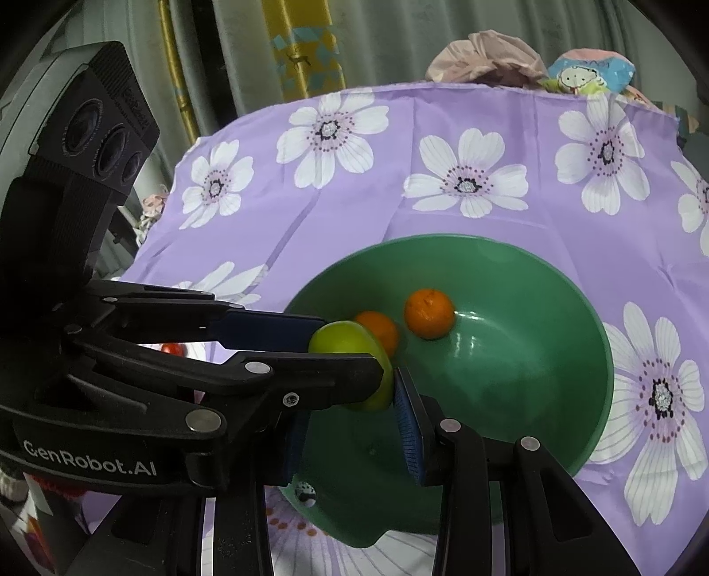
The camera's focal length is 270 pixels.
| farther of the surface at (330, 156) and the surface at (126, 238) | The surface at (126, 238). |
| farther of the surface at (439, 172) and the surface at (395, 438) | The surface at (439, 172). |
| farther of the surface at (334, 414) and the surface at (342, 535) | The surface at (334, 414). |
